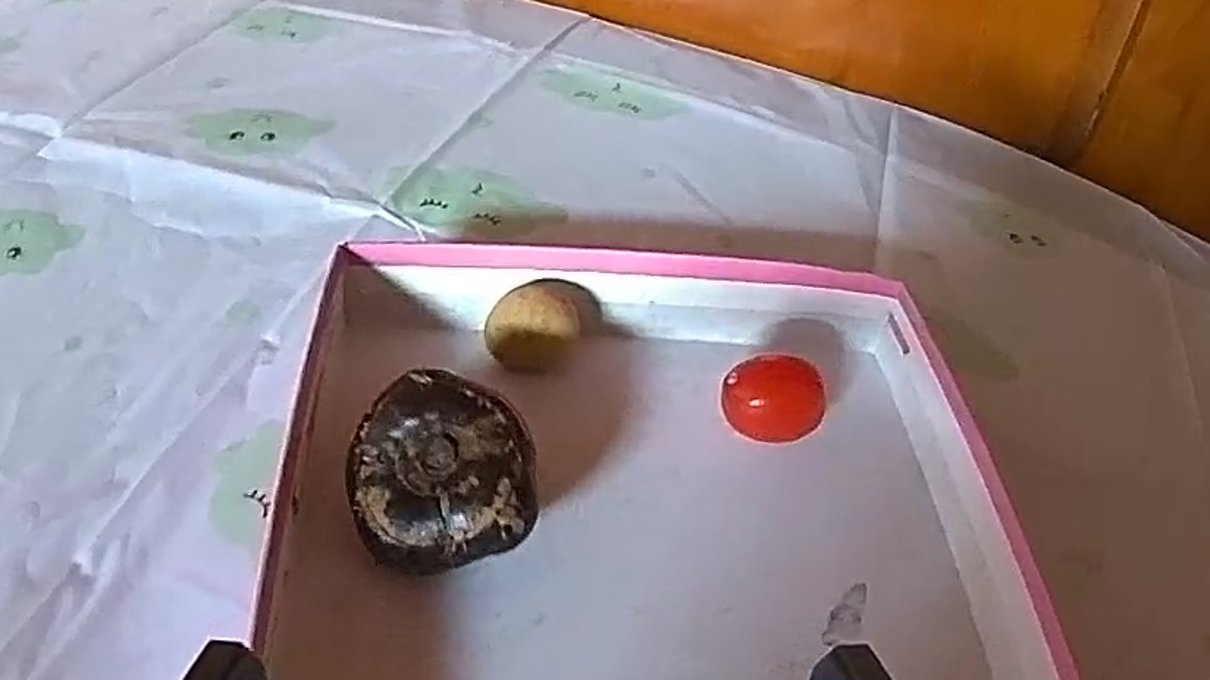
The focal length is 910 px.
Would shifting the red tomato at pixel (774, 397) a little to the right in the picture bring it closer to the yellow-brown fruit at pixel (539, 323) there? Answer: No.
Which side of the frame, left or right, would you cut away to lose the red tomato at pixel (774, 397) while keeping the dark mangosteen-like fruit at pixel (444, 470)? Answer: Right.
